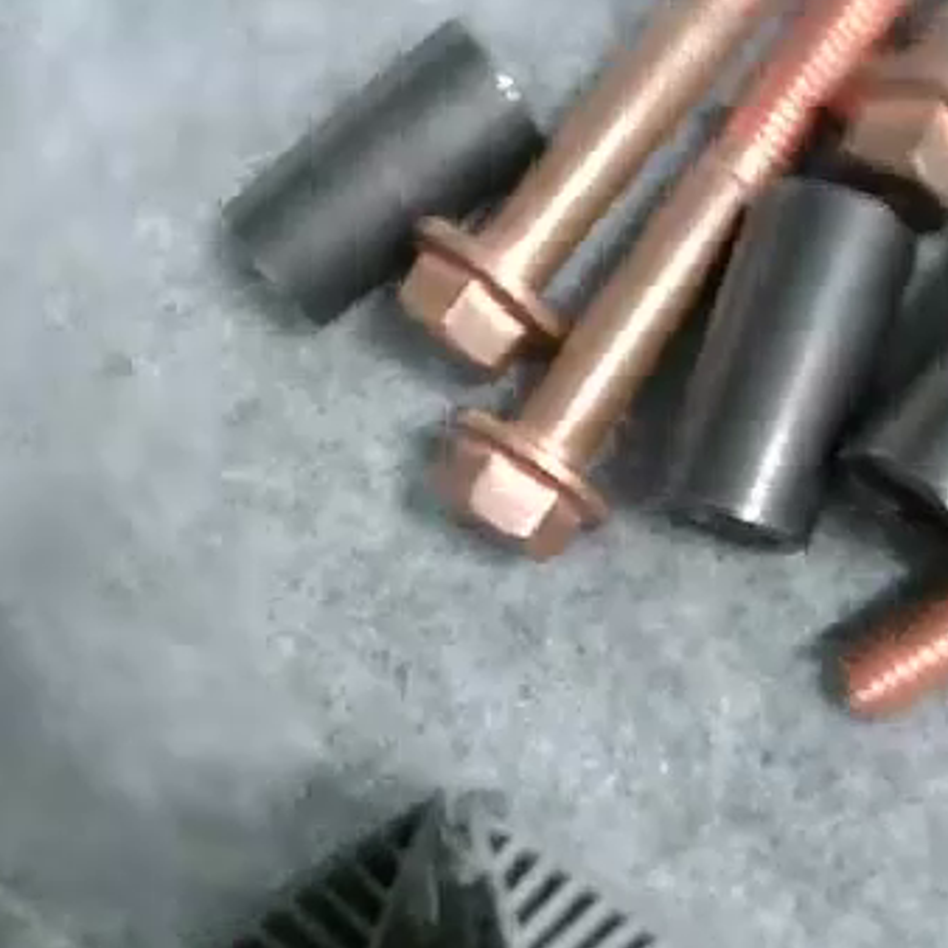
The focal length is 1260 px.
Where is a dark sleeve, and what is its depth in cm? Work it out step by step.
Pixel: (795, 354)
Edges: (721, 530), (849, 189)
Size in pixels = √((849 - 721)² + (530 - 189)²) = 364 px
True size ≈ 3.4 cm
Distance from the camera = focal length · true size / size in pixels = 1260 · 3.4 / 364 = 11.8 cm
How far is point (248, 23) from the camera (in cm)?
15.2
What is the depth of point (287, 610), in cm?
14.8
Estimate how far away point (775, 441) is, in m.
0.121
